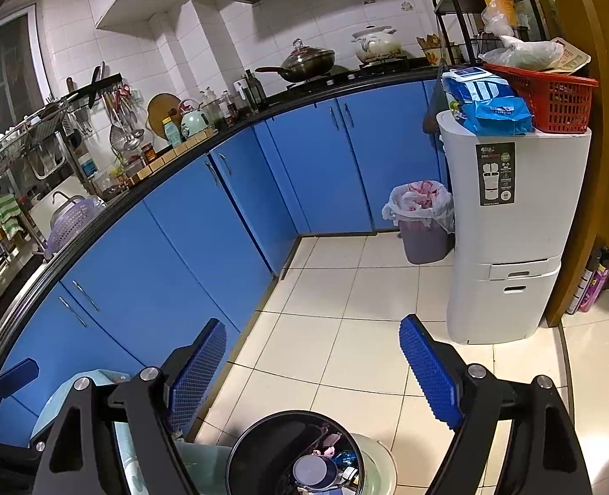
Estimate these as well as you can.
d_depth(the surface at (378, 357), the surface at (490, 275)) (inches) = 11.9
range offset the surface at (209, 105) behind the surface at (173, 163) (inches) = 19.4
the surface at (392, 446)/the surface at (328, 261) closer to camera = surface at (392, 446)
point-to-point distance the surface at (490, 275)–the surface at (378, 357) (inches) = 19.1
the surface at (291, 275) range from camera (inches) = 54.1
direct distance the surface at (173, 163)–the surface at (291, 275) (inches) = 32.1
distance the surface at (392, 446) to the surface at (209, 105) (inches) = 70.5
